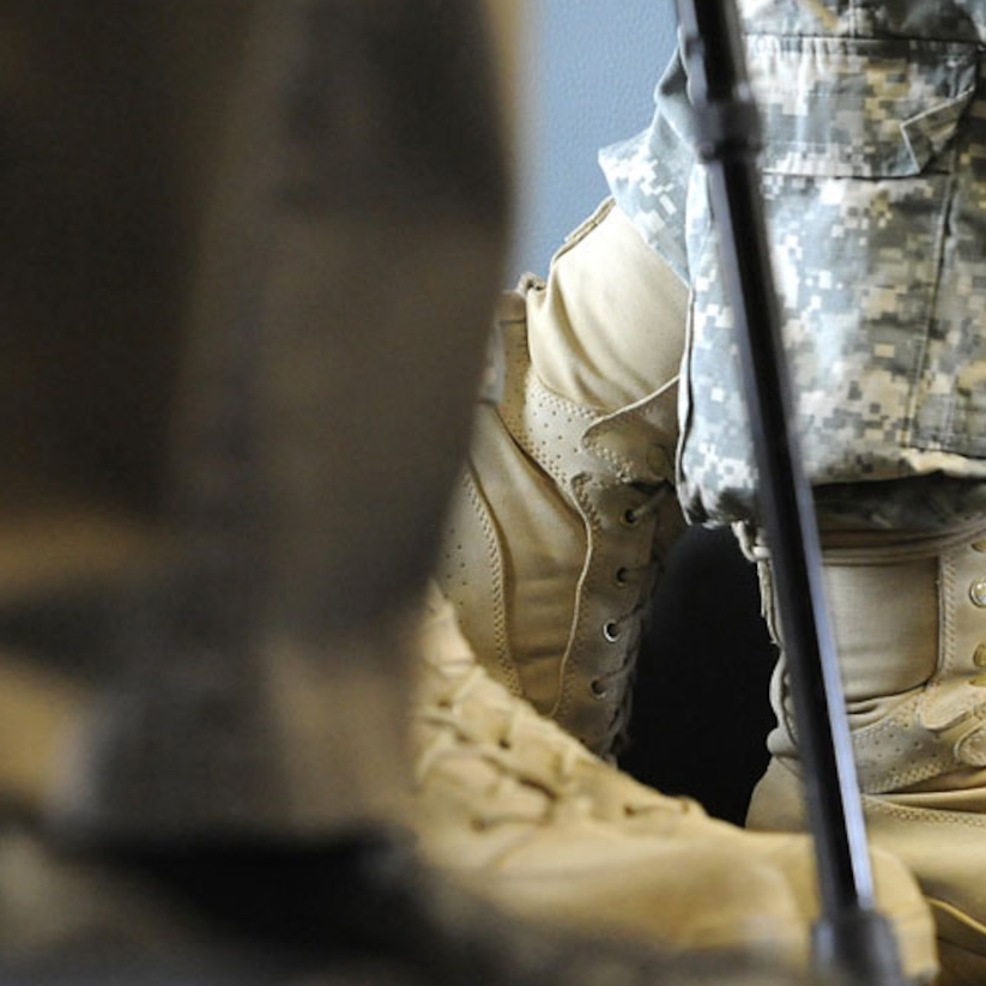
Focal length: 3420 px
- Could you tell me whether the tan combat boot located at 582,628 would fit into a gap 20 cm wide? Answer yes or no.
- Yes.
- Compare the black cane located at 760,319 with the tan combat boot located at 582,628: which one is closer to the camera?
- The black cane is closer to the camera.
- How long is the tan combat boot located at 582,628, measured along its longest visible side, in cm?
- I'd guess 31.7 cm.
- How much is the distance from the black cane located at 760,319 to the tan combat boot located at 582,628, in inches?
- Somewhere around 20.4 in.
